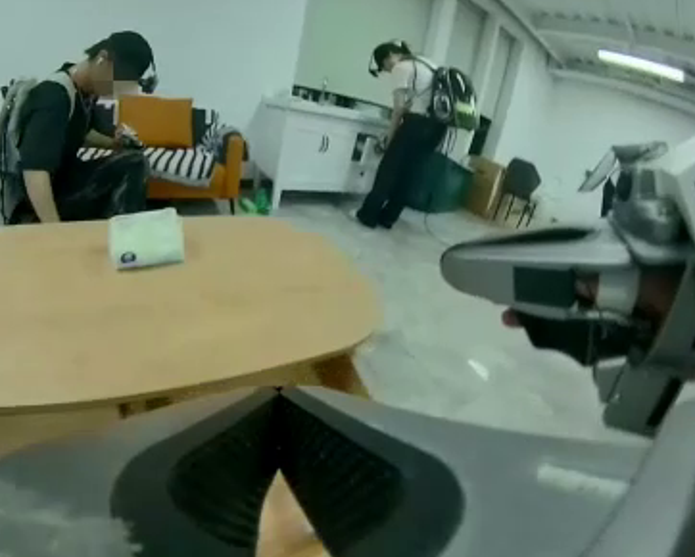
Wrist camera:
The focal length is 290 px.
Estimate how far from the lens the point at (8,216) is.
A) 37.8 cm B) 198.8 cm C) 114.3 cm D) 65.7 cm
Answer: D)
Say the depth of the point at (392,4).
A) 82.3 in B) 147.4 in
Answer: A)
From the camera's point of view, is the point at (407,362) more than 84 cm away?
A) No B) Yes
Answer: B)
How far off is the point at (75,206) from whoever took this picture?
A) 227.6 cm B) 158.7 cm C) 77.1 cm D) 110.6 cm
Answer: C)
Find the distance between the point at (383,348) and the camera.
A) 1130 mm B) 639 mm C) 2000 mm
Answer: A)
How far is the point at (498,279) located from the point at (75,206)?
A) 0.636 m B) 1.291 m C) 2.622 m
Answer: B)
